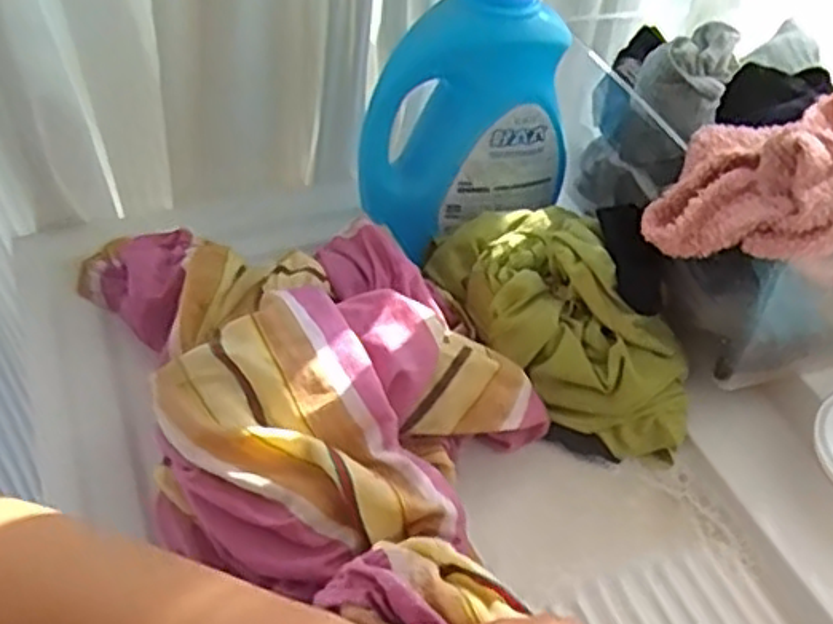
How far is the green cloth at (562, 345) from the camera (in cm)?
66.6
